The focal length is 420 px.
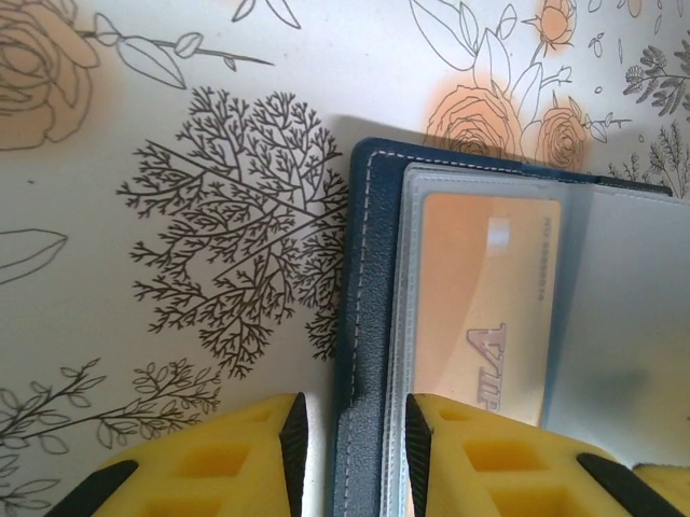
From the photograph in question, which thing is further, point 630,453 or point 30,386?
point 630,453

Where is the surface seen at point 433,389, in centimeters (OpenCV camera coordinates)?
(2.2, 3.3, 10.7)

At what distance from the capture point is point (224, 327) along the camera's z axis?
88 millimetres

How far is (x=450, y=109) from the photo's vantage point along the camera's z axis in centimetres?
11.2

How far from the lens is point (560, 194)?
12.4cm

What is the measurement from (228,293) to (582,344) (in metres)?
0.113

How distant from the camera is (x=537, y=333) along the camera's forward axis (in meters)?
0.125

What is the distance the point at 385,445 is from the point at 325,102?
0.083 metres

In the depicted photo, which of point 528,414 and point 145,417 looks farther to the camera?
point 528,414

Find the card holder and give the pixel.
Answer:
(361,323)

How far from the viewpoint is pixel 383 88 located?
0.100 metres

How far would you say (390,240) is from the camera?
9.7cm

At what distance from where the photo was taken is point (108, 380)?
78 millimetres

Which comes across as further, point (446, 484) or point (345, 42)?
point (345, 42)

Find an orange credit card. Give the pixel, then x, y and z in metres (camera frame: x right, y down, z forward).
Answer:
[486, 302], at (0.037, 0.011, 0.112)

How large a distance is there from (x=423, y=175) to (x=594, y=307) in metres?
0.081

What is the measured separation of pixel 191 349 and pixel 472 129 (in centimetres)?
9.2

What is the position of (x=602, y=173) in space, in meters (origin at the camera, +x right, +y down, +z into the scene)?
(0.094, -0.032, 0.154)

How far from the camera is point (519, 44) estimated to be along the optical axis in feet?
0.402
